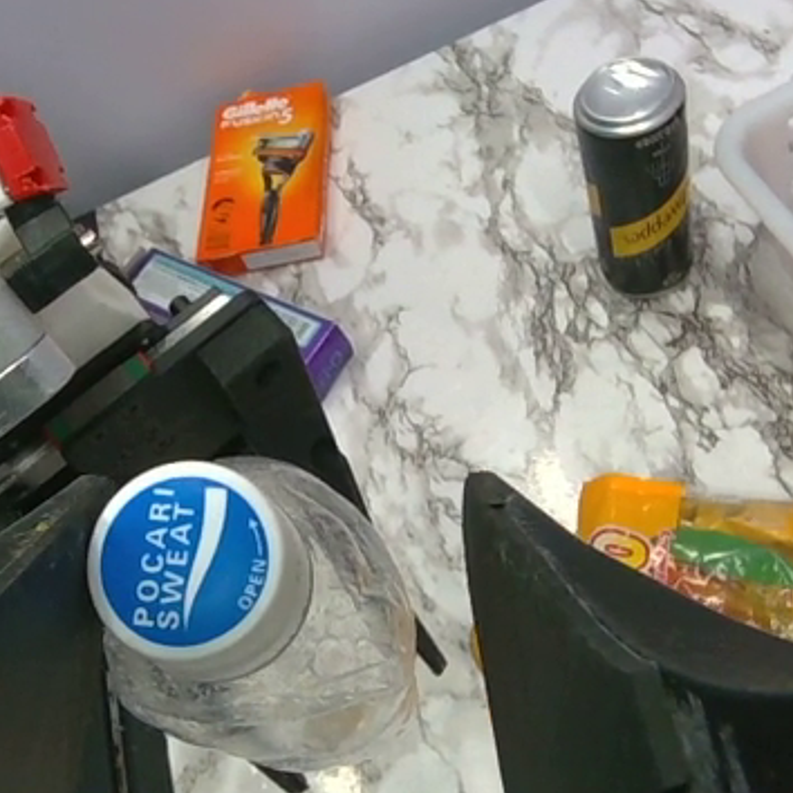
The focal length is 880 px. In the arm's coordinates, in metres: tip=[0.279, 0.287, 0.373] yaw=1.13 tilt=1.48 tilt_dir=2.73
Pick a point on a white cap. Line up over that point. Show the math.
White cap: pixel (200, 574)
Going straight down, the gripper lands at: (316, 532)
Gap right in the picture ≈ -0.005 m
Gap up in the picture ≈ -0.022 m
Picture right, in the arm's axes = (cos(yaw), sin(yaw)) = (cos(1.13), sin(1.13)) = (0.427, 0.904)
Picture up, in the arm's axes = (-sin(yaw), cos(yaw)) = (-0.904, 0.427)
Move = gap right × picture right + gap up × picture up = -0.005 × (0.427, 0.904) + (-0.022) × (-0.904, 0.427) = (0.018, -0.014) m
New position = tip + move = (0.279, 0.287) + (0.018, -0.014) = (0.297, 0.273) m
Length of the move = √(0.018² + (-0.014)²) = 0.023 m
Lined up already (within 0.02 m)? 0.023 ≥ 0.02, so no
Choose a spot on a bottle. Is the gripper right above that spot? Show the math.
Bottle: pixel (252, 599)
Going straight down, the gripper lands at: (316, 532)
Gap right in the picture ≈ 0.001 m
Gap up in the picture ≈ -0.025 m
Picture right, in the arm's axes = (cos(yaw), sin(yaw)) = (cos(1.13), sin(1.13)) = (0.427, 0.904)
Picture up, in the arm's axes = (-sin(yaw), cos(yaw)) = (-0.904, 0.427)
Move = gap right × picture right + gap up × picture up = 0.001 × (0.427, 0.904) + (-0.025) × (-0.904, 0.427) = (0.023, -0.010) m
New position = tip + move = (0.279, 0.287) + (0.023, -0.010) = (0.302, 0.277) m
Length of the move = √(0.023² + (-0.010)²) = 0.025 m
Lined up (within 0.02 m)? 0.025 ≥ 0.02, so no
